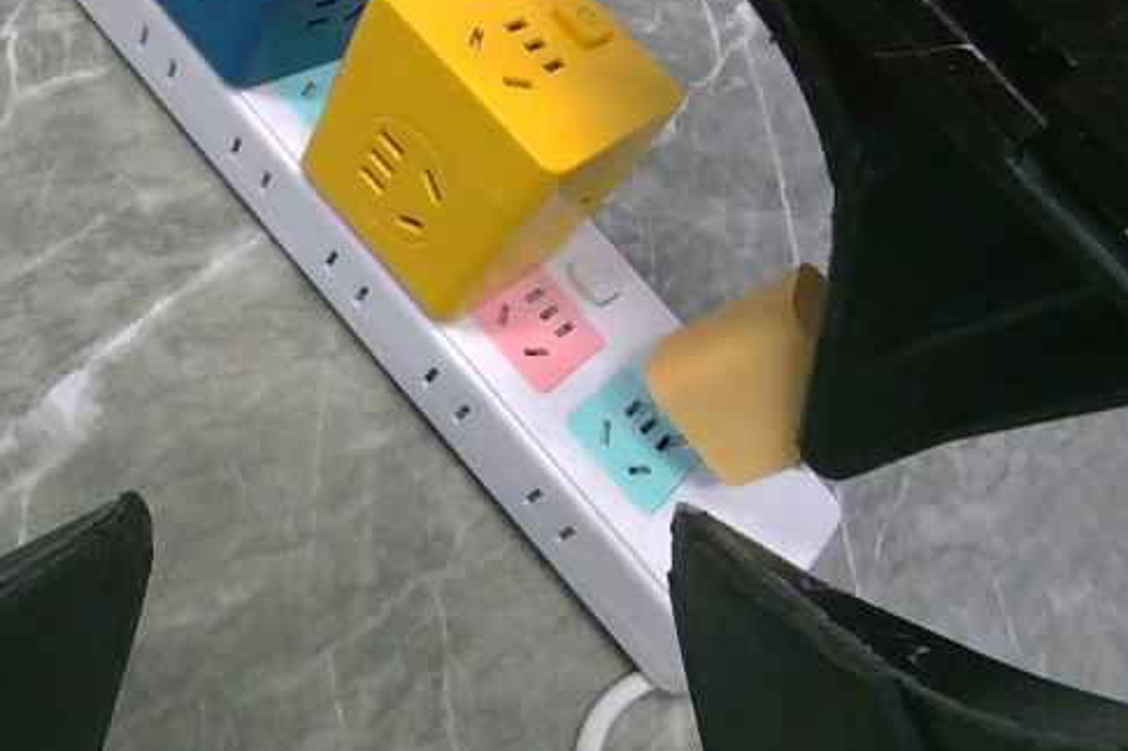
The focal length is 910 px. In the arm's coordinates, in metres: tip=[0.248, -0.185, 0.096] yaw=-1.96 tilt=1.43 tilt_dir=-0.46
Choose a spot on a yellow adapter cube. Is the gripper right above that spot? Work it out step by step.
Yellow adapter cube: pixel (496, 103)
Going straight down, the gripper lands at: (262, 652)
Offset right in the picture ≈ 0.011 m
Offset up in the picture ≈ 0.092 m
Picture right, in the arm's axes = (cos(yaw), sin(yaw)) = (cos(-1.96), sin(-1.96)) = (-0.379, -0.925)
Picture up, in the arm's axes = (-sin(yaw), cos(yaw)) = (0.925, -0.379)
Move = offset right × picture right + offset up × picture up = 0.011 × (-0.379, -0.925) + 0.092 × (0.925, -0.379) = (0.081, -0.045) m
Target = tip + move = (0.248, -0.185) + (0.081, -0.045) = (0.329, -0.230) m
Length of the move = √(0.081² + (-0.045)²) = 0.093 m
Lined up (within 0.02 m)? 0.093 ≥ 0.02, so no
